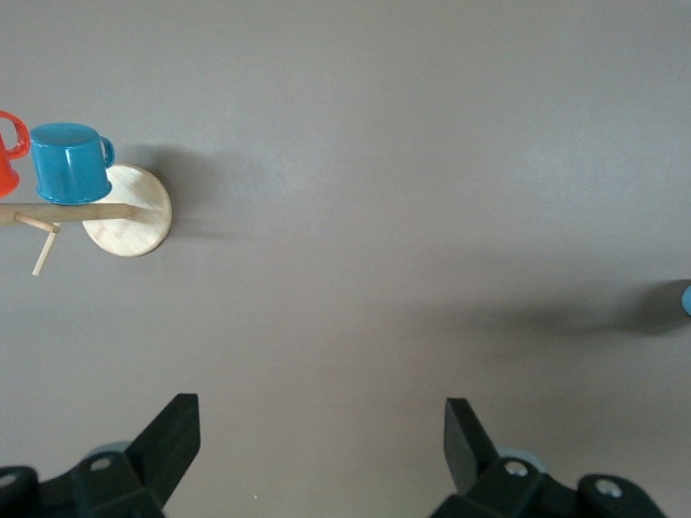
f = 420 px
<question>Question for the scene: gripper goes 9.9 cm ahead in its facing direction — is the red mug @ (x=8, y=175) still beyond it?
A. Yes
B. No</question>
<answer>A</answer>
<question>In this image, is the blue cup @ (x=72, y=157) less than 20 cm from the tips of the fingers?
A. Yes
B. No</question>
<answer>B</answer>
<question>If I wanted my jaws lined up with the red mug @ (x=8, y=175), how far would I slide sideways?
A. left 28.1 cm
B. right 28.1 cm</question>
<answer>A</answer>
